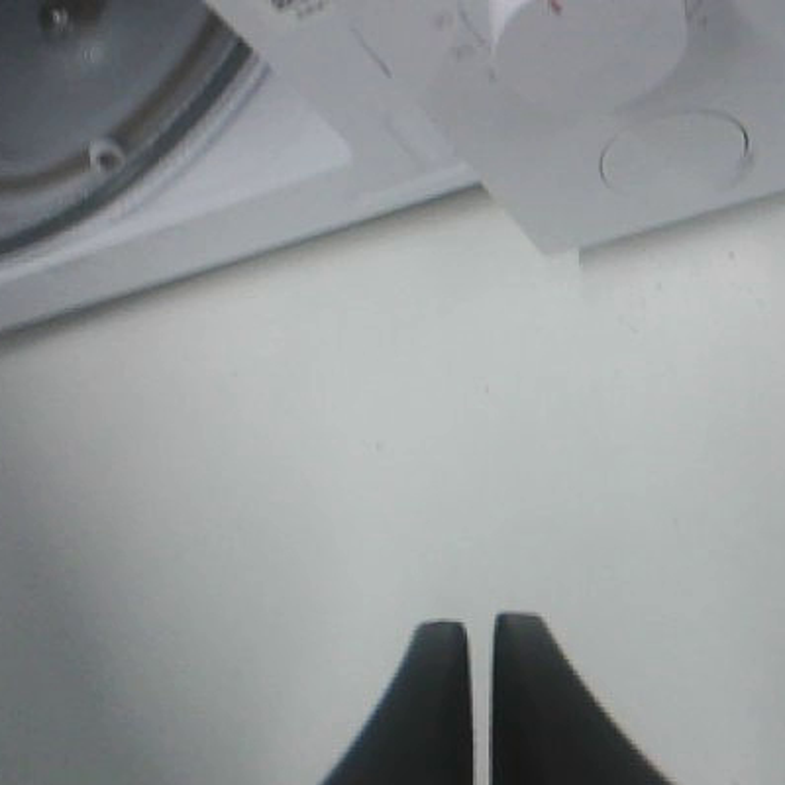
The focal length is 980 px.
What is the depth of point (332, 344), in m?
0.325
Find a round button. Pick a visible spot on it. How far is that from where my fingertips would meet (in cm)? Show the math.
Where the fingertips would meet: pixel (459, 689), depth ≈ 12.0 cm
Round button: pixel (695, 152), depth ≈ 22.9 cm
Ahead = object depth − fingertip depth = 22.9 − 12.0 = 10.9 cm
Right of the fingertips ≈ 5.5 cm
Down from the fingertips ≈ -9.7 cm
Straight-line distance = √(ahead² + right² + down²) = √(10.9² + 5.5² + (-9.7)²) = 15.6 cm
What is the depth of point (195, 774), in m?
0.295
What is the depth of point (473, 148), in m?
0.227
